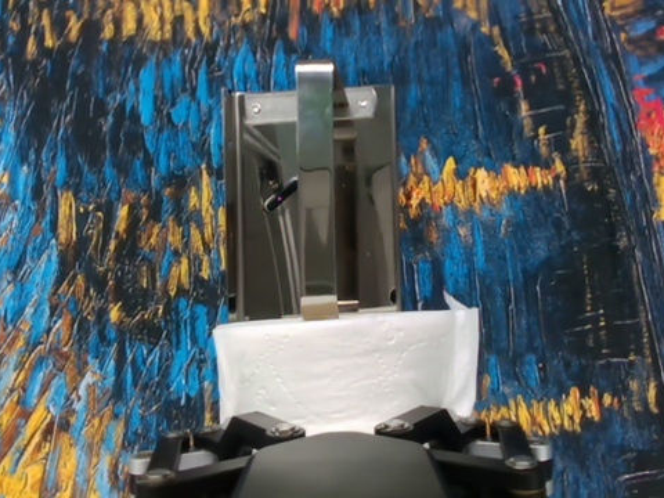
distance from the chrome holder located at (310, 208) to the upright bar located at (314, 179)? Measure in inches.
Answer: Approx. 0.6 in.
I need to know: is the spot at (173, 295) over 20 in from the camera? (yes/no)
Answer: No.
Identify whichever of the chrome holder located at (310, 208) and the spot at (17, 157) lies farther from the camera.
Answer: The spot at (17, 157).
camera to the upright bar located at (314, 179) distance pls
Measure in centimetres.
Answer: Approx. 31.8 cm.
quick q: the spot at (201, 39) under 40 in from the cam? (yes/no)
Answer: Yes.
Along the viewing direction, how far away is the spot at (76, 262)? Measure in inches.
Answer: Approx. 14.9 in.
